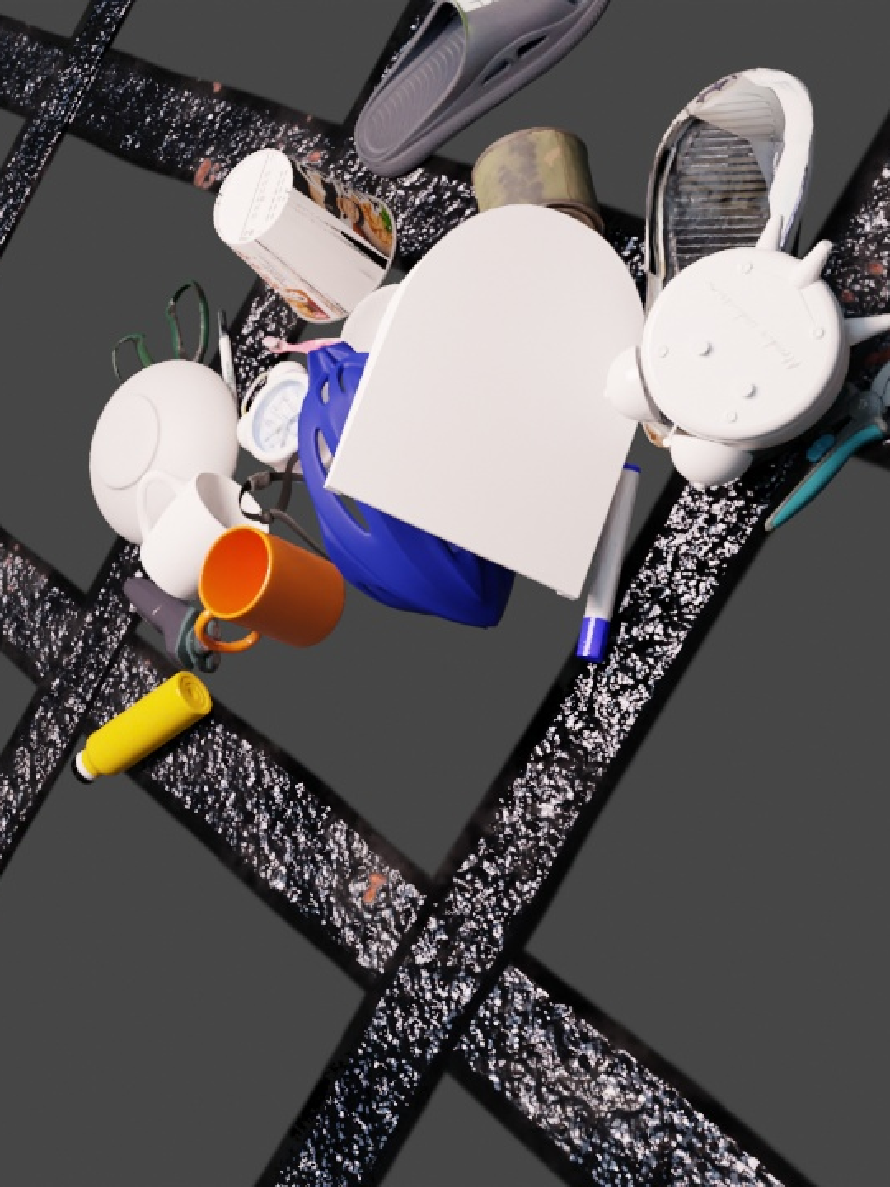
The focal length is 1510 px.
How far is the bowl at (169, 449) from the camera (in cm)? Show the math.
Opposite edges: (92, 496), (233, 392)
Actual span parallel to the image plane: about 16.0 cm
Span in pixels = sqrt((233 - 92)^2 + (496 - 392)^2) = 175 px
Depth = focal length * actual span / span in pixels = 1510 * 16.0 / 175 = 138.1 cm
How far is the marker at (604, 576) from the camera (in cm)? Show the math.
Opposite edges: (628, 464), (586, 662)
Actual span parallel to the image plane: about 14.3 cm
Span in pixels = sqrt((628 - 586)^2 + (662 - 464)^2) = 202 px
Depth = focal length * actual span / span in pixels = 1510 * 14.3 / 202 = 106.9 cm
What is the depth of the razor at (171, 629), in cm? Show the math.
Opposite edges: (136, 575), (215, 670)
Actual span parallel to the image plane: about 11.0 cm
Span in pixels = sqrt((215 - 136)^2 + (670 - 575)^2) = 124 px
Depth = focal length * actual span / span in pixels = 1510 * 11.0 / 124 = 134.0 cm
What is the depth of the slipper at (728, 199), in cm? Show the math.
Opposite edges: (793, 75), (649, 304)
Actual span parallel to the image plane: about 18.8 cm
Span in pixels = sqrt((793 - 649)^2 + (304 - 75)^2) = 271 px
Depth = focal length * actual span / span in pixels = 1510 * 18.8 / 271 = 104.8 cm
